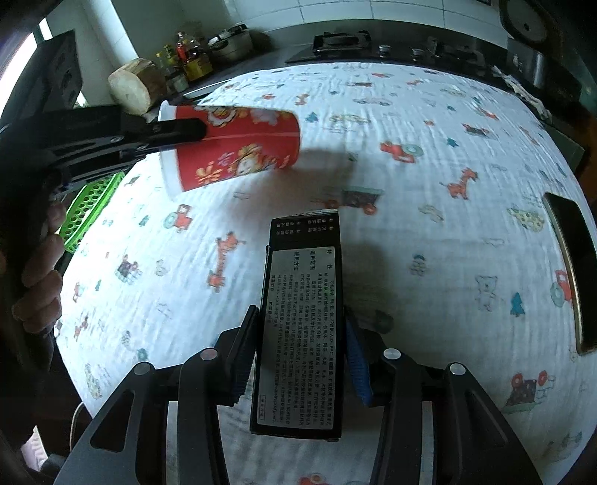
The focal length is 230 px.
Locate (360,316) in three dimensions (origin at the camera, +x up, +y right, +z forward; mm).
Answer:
(-38, 38, 132)

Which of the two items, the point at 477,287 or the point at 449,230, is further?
the point at 449,230

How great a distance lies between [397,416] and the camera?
0.047 meters

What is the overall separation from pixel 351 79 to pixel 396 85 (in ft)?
0.288

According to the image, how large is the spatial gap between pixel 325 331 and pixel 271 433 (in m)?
0.056

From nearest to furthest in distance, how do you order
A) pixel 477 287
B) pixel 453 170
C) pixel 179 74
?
pixel 477 287 → pixel 453 170 → pixel 179 74

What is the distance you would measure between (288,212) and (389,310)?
0.357 ft

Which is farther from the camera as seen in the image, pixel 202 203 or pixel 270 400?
pixel 202 203

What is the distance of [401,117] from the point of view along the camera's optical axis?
0.228 m

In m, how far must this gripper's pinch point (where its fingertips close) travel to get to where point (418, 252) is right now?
0.091

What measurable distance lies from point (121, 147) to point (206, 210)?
0.382 feet

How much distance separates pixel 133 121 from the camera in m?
0.083

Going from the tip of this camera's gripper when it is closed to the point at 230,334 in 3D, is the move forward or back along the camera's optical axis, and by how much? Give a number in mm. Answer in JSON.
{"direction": "back", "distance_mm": 37}

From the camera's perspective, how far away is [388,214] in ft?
0.535

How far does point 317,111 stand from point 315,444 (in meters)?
0.349

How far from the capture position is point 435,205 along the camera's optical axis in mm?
157

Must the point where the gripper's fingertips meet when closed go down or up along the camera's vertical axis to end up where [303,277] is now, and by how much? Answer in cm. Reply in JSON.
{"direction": "up", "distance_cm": 2.4}

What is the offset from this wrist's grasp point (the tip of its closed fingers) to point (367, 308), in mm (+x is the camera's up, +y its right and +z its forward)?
(3, 42, 4)

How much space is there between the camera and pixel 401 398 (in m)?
0.054

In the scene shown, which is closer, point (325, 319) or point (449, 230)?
point (325, 319)

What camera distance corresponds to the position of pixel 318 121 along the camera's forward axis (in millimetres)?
254

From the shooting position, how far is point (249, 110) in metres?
0.156

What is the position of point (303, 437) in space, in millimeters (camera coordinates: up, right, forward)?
(-78, 3, 76)

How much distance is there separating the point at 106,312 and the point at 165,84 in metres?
0.969

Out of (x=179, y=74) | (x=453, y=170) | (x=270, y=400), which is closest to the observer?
(x=270, y=400)

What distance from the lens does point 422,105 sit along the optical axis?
0.780ft

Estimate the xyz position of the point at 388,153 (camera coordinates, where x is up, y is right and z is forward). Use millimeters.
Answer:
(99, 89, 198)
